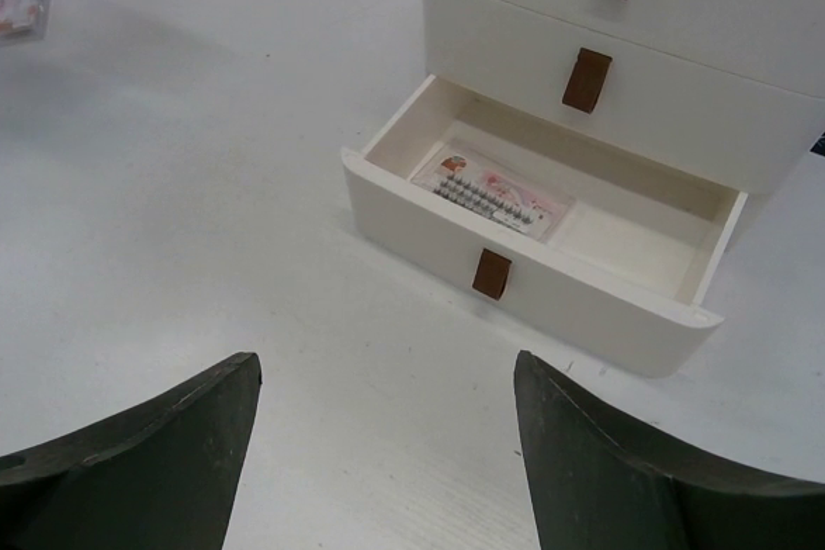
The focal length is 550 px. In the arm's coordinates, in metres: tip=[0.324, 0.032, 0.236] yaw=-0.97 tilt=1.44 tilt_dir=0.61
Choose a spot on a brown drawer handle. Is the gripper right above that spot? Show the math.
Brown drawer handle: at (592, 69)
Going straight down, the gripper lands at: (412, 523)
Offset right in the picture ≈ 0.114 m
Offset up in the picture ≈ 0.238 m
Picture right, in the arm's axes = (cos(yaw), sin(yaw)) = (cos(-0.97), sin(-0.97)) = (0.565, -0.825)
Picture up, in the arm's axes = (-sin(yaw), cos(yaw)) = (0.825, 0.565)
Move = offset right × picture right + offset up × picture up = 0.114 × (0.565, -0.825) + 0.238 × (0.825, 0.565) = (0.261, 0.040) m
New position = tip + move = (0.324, 0.032) + (0.261, 0.040) = (0.585, 0.072) m
Distance to move = √(0.261² + 0.040²) = 0.264 m
Lined up (within 0.02 m)? 0.264 ≥ 0.02, so no
